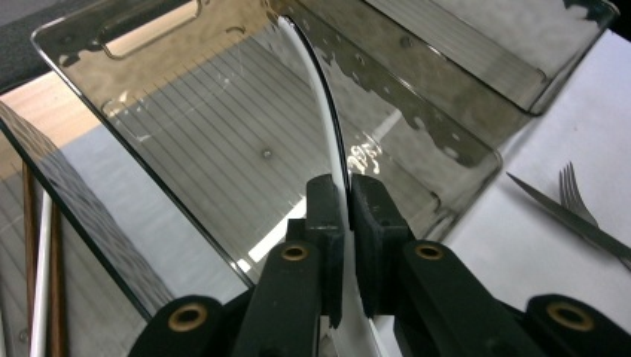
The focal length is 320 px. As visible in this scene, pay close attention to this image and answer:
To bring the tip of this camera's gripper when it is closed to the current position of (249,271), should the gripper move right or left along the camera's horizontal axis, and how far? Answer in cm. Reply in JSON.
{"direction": "left", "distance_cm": 5.5}

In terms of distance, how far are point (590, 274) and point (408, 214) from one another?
146 millimetres

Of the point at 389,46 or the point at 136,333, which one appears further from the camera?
the point at 389,46

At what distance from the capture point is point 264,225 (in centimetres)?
23.6

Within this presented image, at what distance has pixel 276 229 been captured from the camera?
0.236 m

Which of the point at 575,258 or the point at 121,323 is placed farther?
the point at 575,258

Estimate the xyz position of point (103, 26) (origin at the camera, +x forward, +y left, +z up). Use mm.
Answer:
(229, 151, 109)

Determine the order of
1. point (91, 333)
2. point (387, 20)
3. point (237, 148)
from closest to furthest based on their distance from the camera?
point (91, 333), point (387, 20), point (237, 148)

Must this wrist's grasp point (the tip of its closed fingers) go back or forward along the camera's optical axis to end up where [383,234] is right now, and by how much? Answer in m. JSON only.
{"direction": "back", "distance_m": 0.037}

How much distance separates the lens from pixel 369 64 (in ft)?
0.731

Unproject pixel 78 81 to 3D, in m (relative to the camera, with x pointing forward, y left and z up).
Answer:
(0.236, 0.175, 0.072)

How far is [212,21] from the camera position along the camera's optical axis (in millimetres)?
293

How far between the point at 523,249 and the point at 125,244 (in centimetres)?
28.8

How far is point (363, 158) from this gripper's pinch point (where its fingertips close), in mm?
158

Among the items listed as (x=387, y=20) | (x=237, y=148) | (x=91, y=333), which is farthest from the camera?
(x=237, y=148)

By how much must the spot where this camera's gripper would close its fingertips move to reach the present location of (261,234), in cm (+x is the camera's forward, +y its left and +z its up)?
(12.0, 4.9, -3.3)

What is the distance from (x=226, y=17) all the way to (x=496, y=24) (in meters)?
0.269

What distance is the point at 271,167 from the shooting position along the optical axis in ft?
0.840

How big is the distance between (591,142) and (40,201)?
1.511 ft

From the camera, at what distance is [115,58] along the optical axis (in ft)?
0.816

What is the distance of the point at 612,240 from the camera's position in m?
0.251

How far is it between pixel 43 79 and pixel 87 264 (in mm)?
172

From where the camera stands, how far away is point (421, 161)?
264 millimetres

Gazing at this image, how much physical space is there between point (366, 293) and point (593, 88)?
1.242ft

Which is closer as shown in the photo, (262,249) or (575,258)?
(262,249)

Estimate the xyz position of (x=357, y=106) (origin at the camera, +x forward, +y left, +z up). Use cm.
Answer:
(27.0, -3.5, 6.1)

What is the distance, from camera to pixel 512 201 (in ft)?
0.871
